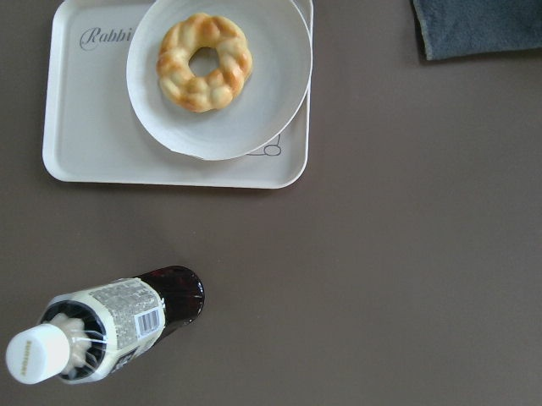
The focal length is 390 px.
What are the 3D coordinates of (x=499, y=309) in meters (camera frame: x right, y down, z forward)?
(0.214, 0.102, 0.368)

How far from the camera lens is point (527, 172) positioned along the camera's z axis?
1.212 feet

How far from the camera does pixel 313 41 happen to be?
413 millimetres

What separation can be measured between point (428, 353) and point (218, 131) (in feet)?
1.01

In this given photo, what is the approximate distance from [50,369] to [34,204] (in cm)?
30.5

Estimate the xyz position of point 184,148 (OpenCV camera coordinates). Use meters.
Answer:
(-0.093, -0.057, 0.417)

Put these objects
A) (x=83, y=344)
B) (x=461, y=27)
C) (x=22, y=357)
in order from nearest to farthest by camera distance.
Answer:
(x=22, y=357) < (x=83, y=344) < (x=461, y=27)

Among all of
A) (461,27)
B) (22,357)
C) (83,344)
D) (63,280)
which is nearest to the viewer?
(22,357)

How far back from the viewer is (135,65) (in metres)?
0.43

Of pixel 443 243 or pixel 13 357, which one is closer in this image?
pixel 13 357

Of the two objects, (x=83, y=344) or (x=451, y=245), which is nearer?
(x=83, y=344)

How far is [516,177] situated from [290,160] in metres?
0.22

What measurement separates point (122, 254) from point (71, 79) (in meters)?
0.22

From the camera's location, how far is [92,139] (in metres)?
0.46

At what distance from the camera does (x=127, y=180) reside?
0.44 m

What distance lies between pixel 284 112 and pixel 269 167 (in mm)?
59

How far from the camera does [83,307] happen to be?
0.26 m

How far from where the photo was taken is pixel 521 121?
1.223ft

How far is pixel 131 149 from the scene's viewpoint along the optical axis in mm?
445

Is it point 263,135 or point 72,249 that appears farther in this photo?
point 72,249

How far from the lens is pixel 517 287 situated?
366 millimetres

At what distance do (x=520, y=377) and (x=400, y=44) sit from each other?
0.34 metres

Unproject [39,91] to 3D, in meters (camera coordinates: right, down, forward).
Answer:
(-0.282, -0.133, 0.473)
